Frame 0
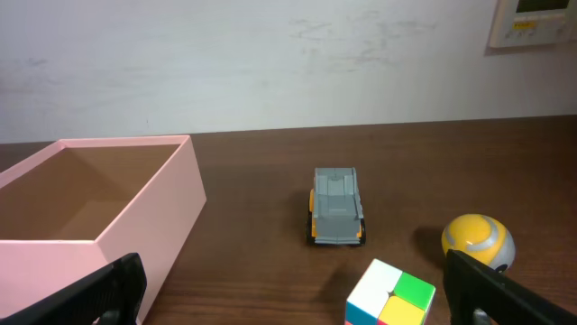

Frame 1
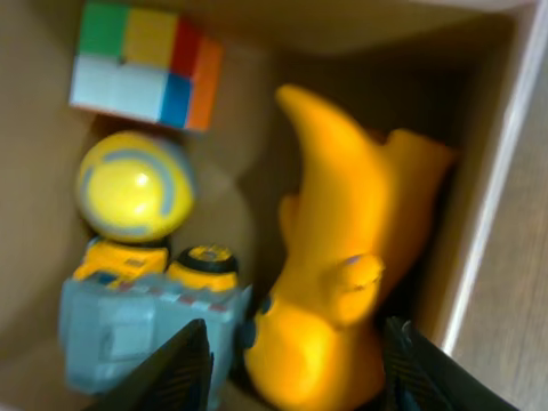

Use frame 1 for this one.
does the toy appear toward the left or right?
left
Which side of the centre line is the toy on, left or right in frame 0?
right
